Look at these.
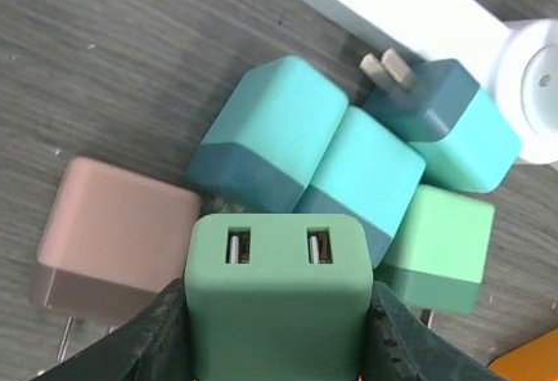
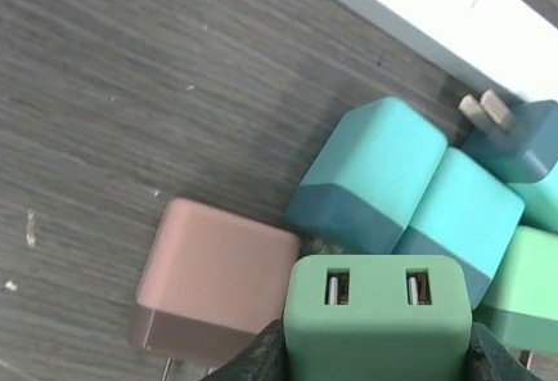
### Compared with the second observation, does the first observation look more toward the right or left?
Right

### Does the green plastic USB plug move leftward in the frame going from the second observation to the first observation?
Yes

